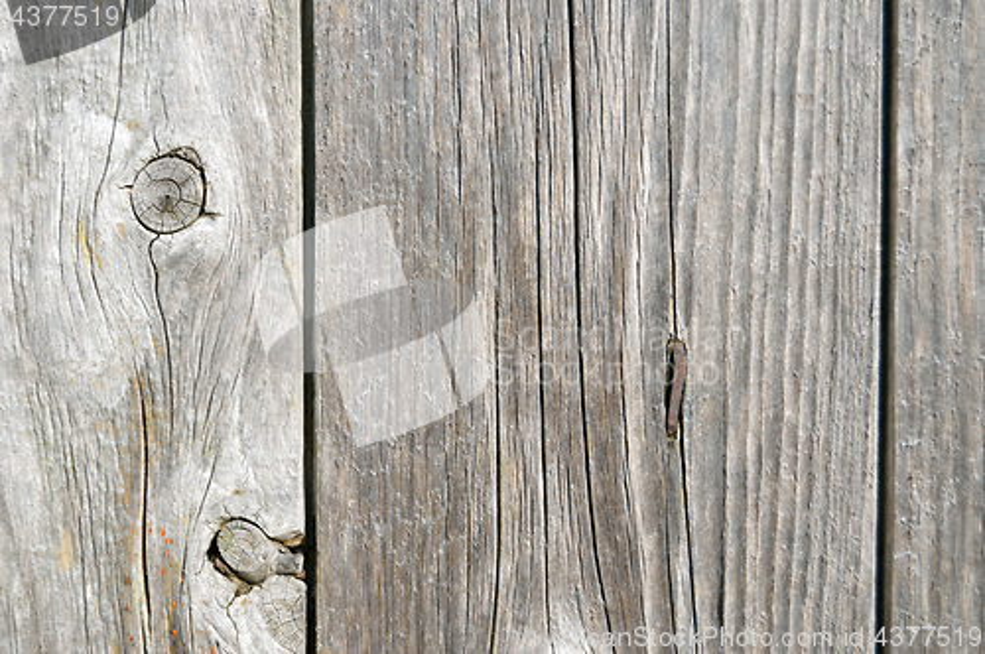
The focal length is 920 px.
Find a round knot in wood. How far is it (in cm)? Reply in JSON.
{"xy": [255, 552], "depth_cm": 24.6}
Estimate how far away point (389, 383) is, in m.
0.242
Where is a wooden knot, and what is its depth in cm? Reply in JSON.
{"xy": [170, 192], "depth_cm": 24.3}
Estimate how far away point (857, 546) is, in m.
0.239
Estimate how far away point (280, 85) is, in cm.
24.1
